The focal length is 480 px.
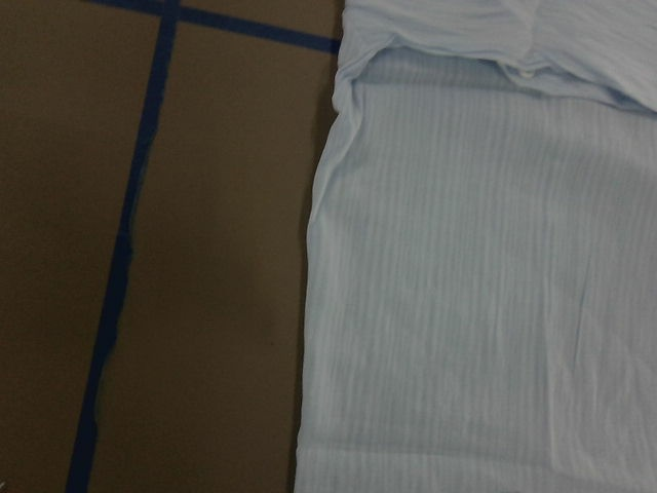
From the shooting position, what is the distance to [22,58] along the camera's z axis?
0.739ft

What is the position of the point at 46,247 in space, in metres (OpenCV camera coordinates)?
(-0.129, -0.001, 0.218)

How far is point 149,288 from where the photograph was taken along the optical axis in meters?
0.223

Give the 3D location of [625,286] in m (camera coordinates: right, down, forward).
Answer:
(0.161, 0.020, 0.258)

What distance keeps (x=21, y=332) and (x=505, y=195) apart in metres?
0.243

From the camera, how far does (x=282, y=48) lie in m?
0.247

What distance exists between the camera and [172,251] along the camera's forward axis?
0.743 ft

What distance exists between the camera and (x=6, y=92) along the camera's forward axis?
8.74 inches

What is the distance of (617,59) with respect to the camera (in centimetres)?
27.1

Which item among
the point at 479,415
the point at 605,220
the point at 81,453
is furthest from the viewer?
the point at 605,220

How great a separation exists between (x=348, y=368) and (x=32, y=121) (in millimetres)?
189

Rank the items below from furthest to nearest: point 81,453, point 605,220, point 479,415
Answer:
point 605,220 > point 479,415 > point 81,453

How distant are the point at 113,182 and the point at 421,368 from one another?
0.173m

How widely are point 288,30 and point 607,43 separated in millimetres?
182

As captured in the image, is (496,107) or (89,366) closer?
(89,366)

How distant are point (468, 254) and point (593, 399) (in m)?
0.101

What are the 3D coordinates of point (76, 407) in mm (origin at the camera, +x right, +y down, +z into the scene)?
(-113, 71, 213)

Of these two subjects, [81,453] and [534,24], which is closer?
[81,453]

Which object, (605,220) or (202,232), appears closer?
(202,232)

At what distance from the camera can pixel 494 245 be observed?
249 mm

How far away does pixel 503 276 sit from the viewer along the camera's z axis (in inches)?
9.77

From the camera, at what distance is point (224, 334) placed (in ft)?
0.740

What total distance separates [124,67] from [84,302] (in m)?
0.115
